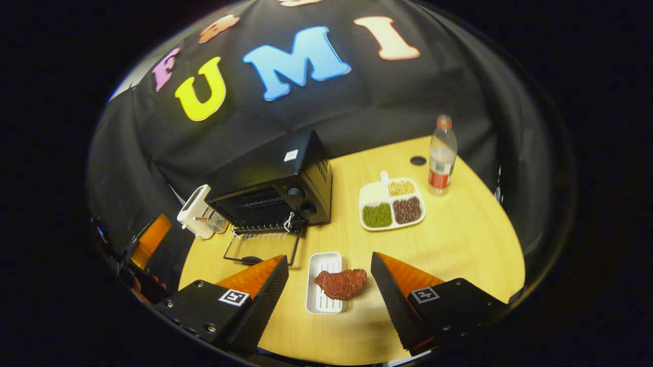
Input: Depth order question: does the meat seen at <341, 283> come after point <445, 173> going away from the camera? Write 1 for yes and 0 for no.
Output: 0
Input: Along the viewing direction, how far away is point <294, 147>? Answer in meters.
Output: ~0.406 m
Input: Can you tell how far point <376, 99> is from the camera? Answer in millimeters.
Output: ~476 mm
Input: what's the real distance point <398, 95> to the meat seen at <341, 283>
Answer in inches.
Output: ~25.1 in
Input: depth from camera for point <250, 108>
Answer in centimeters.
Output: ~51.5 cm
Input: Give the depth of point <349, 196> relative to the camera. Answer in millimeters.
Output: ~466 mm
